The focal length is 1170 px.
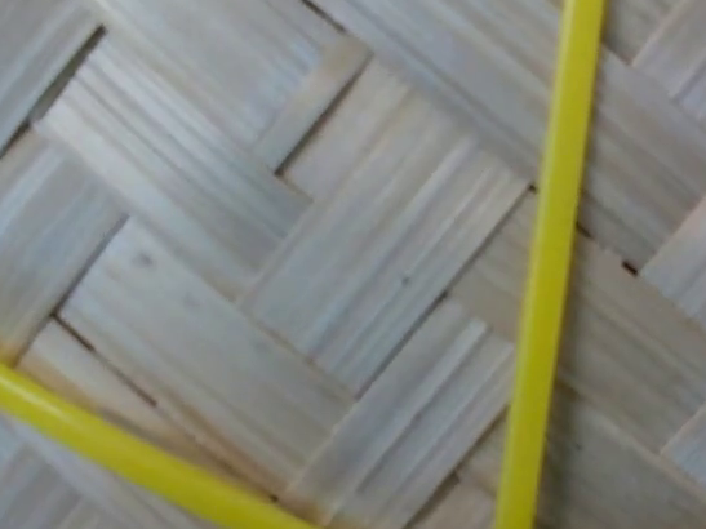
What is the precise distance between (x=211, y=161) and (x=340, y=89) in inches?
0.55

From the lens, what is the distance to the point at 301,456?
112 mm

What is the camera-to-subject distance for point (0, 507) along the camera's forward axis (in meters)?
0.119

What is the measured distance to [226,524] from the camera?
0.368ft

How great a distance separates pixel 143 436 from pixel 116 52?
0.121 ft

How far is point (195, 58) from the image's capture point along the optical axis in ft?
0.366

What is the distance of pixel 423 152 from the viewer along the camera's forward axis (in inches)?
4.31

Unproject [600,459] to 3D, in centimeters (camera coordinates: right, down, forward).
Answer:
(2.3, 1.8, 10.8)

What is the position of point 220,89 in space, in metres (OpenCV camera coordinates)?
(-0.012, -0.016, 0.111)

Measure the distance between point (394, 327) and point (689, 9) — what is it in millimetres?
39

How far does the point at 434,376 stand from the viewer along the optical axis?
0.108m

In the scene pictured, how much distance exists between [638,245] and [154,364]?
0.155 ft

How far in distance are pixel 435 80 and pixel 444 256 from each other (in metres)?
0.016

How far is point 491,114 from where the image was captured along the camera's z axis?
108 mm

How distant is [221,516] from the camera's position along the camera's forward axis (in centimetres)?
11.2

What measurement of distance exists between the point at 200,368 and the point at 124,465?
0.040 ft

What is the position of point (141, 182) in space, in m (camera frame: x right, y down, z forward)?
(-0.020, -0.008, 0.112)

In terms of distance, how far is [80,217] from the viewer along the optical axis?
0.373ft
